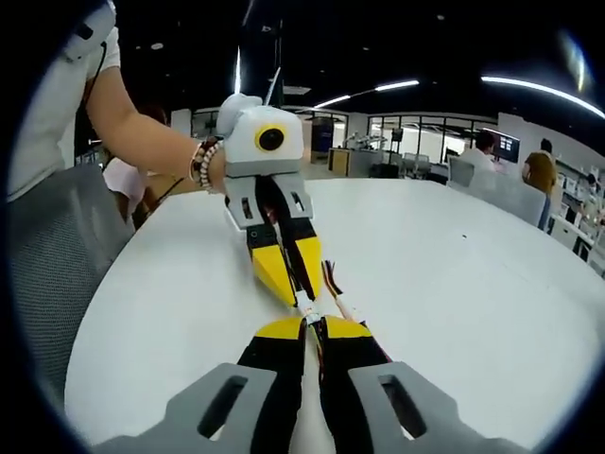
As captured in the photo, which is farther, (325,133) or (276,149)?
(325,133)

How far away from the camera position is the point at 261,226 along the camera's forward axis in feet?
0.513

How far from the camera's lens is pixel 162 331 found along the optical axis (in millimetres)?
116

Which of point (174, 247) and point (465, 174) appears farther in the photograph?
point (465, 174)

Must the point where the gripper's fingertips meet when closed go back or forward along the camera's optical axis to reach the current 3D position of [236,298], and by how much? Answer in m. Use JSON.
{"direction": "forward", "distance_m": 0.039}

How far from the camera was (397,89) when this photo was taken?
12.859 ft

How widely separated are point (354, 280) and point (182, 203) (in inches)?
17.22

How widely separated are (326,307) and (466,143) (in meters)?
6.021

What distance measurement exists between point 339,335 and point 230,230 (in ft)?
0.841

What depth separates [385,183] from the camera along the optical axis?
68.2 centimetres

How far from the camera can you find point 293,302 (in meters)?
0.132

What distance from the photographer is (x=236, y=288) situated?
179mm

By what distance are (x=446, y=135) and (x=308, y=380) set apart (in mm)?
6240

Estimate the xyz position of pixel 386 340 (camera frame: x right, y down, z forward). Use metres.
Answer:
(0.058, 0.084, 0.128)

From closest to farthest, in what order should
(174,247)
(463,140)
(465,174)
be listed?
(174,247)
(465,174)
(463,140)

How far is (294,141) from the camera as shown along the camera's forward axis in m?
0.171

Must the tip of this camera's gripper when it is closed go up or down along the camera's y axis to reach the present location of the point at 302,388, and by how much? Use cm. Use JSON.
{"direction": "down", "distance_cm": 4.3}

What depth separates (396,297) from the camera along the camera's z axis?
6.75 inches

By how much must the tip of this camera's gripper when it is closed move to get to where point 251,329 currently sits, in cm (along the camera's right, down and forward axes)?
(-5.6, 2.2, 0.9)

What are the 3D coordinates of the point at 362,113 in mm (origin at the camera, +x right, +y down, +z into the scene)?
(1606, -3566, 5197)

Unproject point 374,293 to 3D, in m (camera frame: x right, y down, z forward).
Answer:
(0.062, 0.062, 0.178)

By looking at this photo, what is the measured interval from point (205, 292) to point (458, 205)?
67.8 cm

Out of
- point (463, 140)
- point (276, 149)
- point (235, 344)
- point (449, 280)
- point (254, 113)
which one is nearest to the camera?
point (235, 344)

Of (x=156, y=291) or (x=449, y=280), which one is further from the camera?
(x=449, y=280)

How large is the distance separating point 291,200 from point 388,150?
5558mm

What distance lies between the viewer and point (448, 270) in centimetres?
20.8

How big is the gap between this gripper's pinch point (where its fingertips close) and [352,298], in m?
0.054
